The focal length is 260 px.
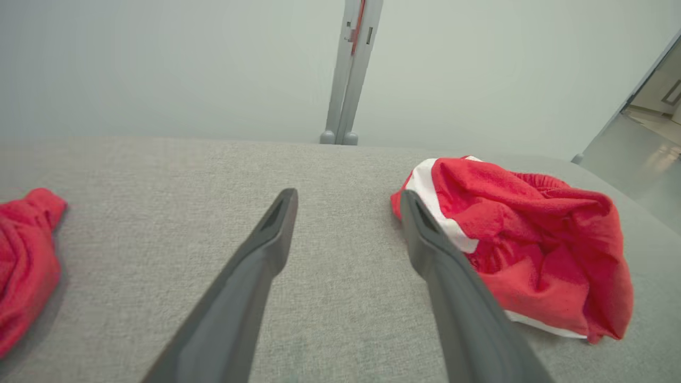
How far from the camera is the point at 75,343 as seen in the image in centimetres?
14.9

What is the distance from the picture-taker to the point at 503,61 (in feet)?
2.19

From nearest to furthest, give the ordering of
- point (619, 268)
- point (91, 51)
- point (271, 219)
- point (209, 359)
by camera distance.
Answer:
point (209, 359) < point (271, 219) < point (619, 268) < point (91, 51)

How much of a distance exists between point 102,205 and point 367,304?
0.832 feet

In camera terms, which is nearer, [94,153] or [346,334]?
[346,334]

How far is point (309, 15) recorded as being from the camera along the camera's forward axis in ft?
1.72

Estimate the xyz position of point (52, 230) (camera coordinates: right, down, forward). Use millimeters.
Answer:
(-236, 38, 201)

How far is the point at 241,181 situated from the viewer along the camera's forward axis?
0.29 m

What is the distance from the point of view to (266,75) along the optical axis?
22.83 inches

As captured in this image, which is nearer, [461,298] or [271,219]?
[461,298]

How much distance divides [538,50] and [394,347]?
831mm

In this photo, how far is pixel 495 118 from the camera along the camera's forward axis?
0.78 m

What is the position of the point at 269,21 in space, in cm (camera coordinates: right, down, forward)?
(-14.2, -32.8, 51.5)

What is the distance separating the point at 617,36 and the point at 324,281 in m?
1.05

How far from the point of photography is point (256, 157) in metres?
0.34

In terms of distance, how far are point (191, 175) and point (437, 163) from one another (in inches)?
10.13

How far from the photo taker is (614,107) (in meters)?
0.85

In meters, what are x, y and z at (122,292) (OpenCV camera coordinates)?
(-0.154, 0.077, 0.177)

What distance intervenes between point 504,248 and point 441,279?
0.20 metres

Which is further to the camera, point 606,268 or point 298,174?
point 298,174

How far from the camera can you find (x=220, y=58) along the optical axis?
0.54m

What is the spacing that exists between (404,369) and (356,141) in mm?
619

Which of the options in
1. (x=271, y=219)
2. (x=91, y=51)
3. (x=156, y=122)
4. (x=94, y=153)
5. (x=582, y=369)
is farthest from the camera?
(x=156, y=122)
